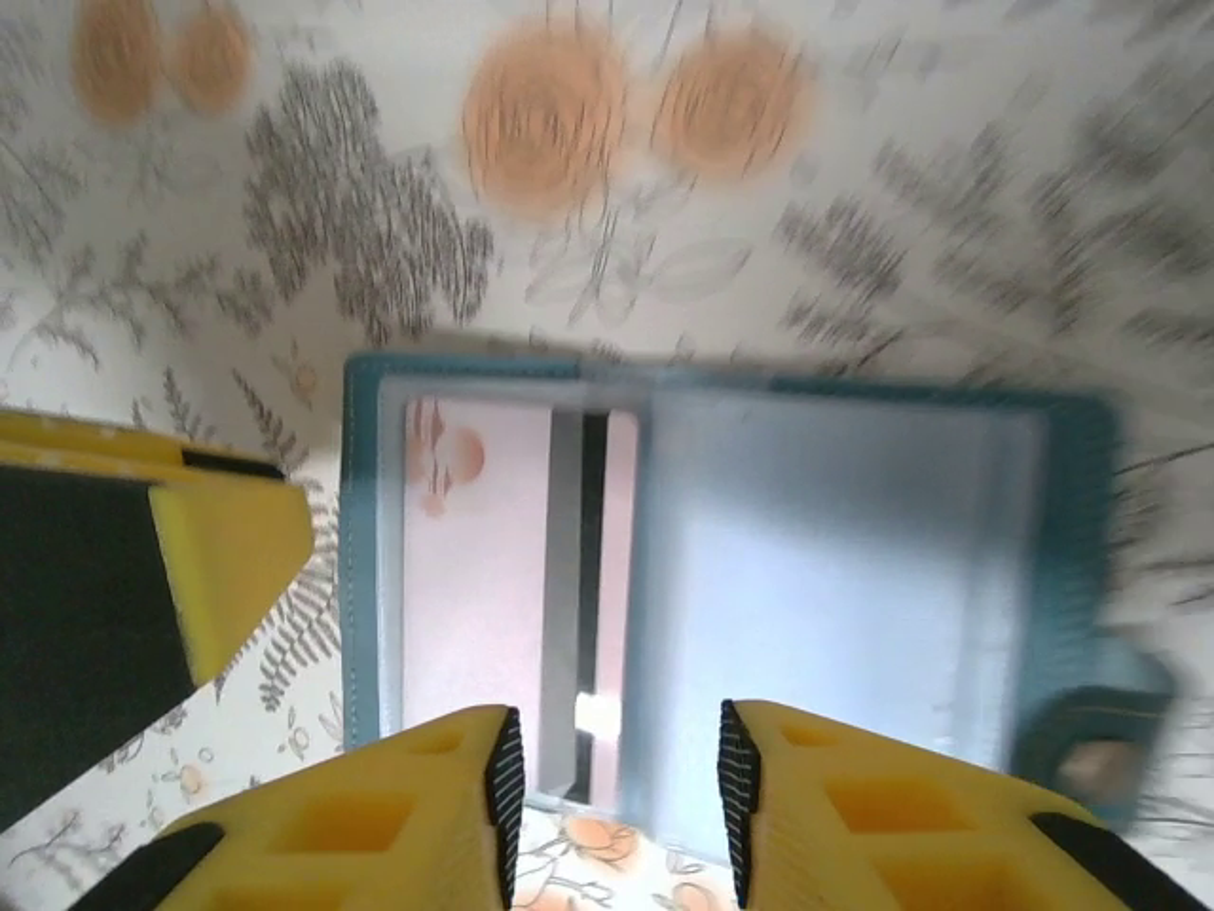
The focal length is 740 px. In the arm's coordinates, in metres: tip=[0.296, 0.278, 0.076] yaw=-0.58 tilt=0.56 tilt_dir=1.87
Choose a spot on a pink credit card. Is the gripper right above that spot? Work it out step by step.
Pink credit card: pixel (475, 589)
Where the gripper would land: (742, 615)
Error right in the picture ~ -0.061 m
Error up in the picture ~ 0.000 m
Picture right, in the arm's axes = (cos(yaw), sin(yaw)) = (cos(-0.58), sin(-0.58)) = (0.836, -0.548)
Picture up, in the arm's axes = (-sin(yaw), cos(yaw)) = (0.548, 0.836)
Move = error right * picture right + error up * picture up = -0.061 * (0.836, -0.548) + 0.000 * (0.548, 0.836) = (-0.051, 0.033) m
Goal = tip + move = (0.296, 0.278) + (-0.051, 0.033) = (0.245, 0.311) m
Distance to move = sqrt((-0.051)**2 + 0.033**2) = 0.061 m
Lined up (within 0.02 m)? 0.061 >= 0.02, so no
